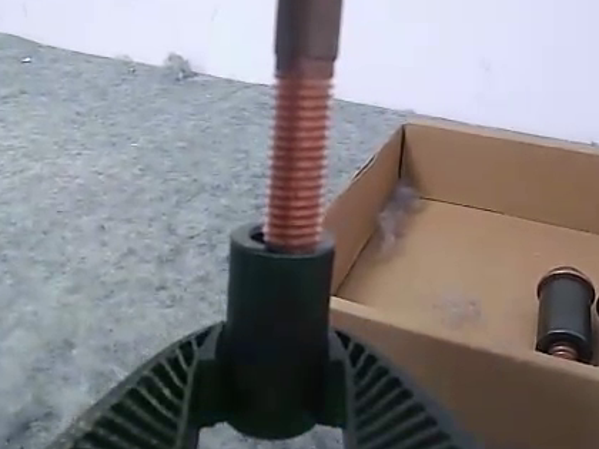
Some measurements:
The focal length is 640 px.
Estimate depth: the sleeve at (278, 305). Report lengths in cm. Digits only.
10.9
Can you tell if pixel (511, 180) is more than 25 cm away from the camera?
yep
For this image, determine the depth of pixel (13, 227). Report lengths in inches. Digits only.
12.6
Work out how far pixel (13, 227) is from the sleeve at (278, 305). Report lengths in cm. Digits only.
25.2
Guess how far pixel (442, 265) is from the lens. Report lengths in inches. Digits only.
11.7
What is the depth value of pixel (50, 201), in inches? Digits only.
13.5
